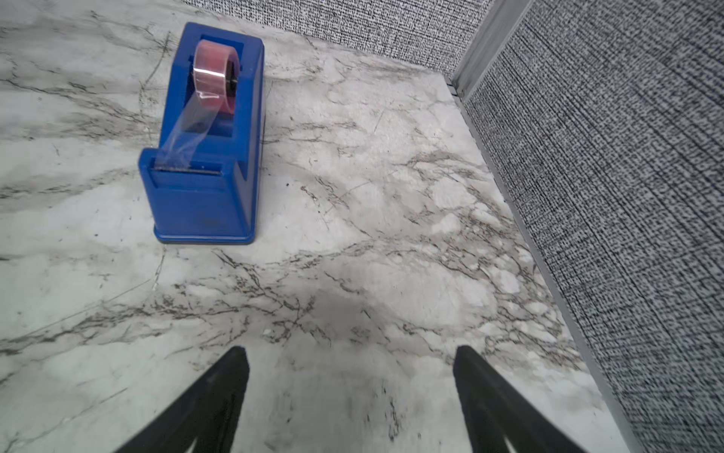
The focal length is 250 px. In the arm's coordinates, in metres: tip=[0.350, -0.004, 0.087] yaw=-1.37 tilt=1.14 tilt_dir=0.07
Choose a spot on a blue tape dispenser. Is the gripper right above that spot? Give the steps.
Blue tape dispenser: at (200, 173)
Going straight down, the gripper lands at: (321, 389)
Error right in the picture ≈ -0.083 m
Error up in the picture ≈ 0.081 m
Picture right, in the arm's axes = (cos(yaw), sin(yaw)) = (cos(-1.37), sin(-1.37)) = (0.199, -0.980)
Picture up, in the arm's axes = (-sin(yaw), cos(yaw)) = (0.980, 0.199)
Move = error right × picture right + error up × picture up = -0.083 × (0.199, -0.980) + 0.081 × (0.980, 0.199) = (0.063, 0.097) m
Goal = tip + move = (0.350, -0.004) + (0.063, 0.097) = (0.413, 0.093) m
Length of the move = √(0.063² + 0.097²) = 0.116 m
Lined up (within 0.02 m)? 0.116 ≥ 0.02, so no
